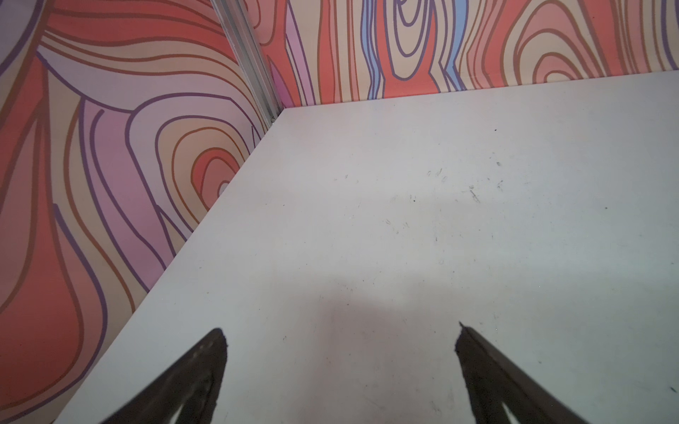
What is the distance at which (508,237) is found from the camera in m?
0.196

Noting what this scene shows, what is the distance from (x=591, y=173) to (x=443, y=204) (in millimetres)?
134

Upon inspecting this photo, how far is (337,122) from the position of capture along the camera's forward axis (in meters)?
0.381

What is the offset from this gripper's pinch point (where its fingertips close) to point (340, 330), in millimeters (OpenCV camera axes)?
(0, 35, 84)

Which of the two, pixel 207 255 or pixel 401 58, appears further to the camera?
pixel 401 58

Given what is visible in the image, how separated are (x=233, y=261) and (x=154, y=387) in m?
0.186

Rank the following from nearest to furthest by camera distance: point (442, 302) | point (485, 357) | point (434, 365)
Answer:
point (485, 357) → point (434, 365) → point (442, 302)

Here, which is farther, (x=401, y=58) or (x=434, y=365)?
(x=401, y=58)

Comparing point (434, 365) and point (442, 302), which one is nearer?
point (434, 365)

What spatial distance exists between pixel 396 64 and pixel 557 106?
22.8cm

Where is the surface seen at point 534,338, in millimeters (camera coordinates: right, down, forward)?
(122, 77, 150)

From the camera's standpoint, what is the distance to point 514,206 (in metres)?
0.214

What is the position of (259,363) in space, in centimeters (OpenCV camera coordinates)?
(-6.1, 10.7, 17.5)

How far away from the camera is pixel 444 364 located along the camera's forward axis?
5.96 inches

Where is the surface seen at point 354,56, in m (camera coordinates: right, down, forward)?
(0.021, -0.241, 0.404)

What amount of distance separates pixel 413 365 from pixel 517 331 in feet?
0.230

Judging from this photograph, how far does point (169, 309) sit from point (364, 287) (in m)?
0.184

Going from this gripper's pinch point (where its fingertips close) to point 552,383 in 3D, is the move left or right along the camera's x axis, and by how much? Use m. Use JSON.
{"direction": "right", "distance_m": 0.121}

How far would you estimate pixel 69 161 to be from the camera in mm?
229

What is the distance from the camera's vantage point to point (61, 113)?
22.3 centimetres

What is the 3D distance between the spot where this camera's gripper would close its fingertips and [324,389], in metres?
0.088

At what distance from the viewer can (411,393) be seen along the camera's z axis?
0.146 m

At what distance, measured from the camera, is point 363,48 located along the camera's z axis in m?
0.393

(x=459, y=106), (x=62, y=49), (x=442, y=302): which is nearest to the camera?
(x=442, y=302)

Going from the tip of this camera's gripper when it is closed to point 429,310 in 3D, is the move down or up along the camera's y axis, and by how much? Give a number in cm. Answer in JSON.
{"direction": "down", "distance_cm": 1.9}

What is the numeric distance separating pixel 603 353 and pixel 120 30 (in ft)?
1.613

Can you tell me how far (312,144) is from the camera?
353 millimetres
